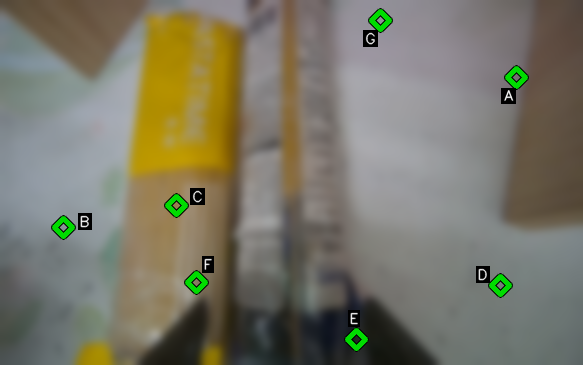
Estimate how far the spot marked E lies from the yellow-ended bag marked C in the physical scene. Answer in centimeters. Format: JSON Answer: {"value_cm": 12.7}
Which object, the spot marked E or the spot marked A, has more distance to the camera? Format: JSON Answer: {"value": "spot marked A"}
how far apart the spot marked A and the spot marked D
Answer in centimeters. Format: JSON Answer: {"value_cm": 14.6}
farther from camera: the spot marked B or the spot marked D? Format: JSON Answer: {"value": "spot marked B"}
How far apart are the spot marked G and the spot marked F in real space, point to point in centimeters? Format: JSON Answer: {"value_cm": 24.7}
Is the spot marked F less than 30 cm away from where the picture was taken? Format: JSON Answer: {"value": true}
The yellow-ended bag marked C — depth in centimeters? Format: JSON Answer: {"value_cm": 13.0}
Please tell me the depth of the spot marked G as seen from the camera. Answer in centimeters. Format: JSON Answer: {"value_cm": 18.6}
